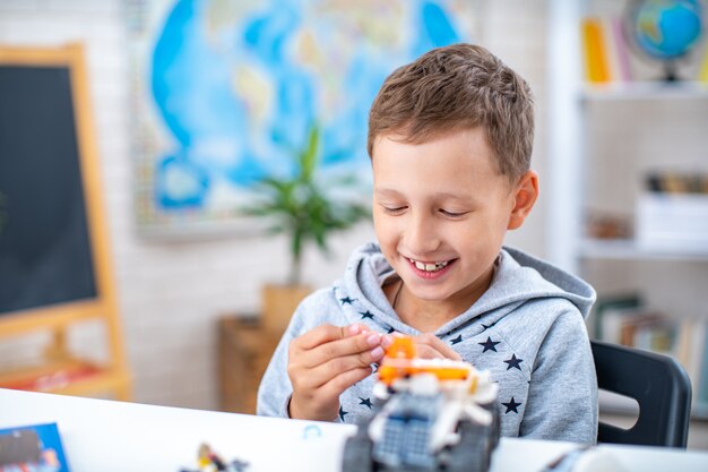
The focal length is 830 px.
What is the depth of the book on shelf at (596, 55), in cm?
341.6
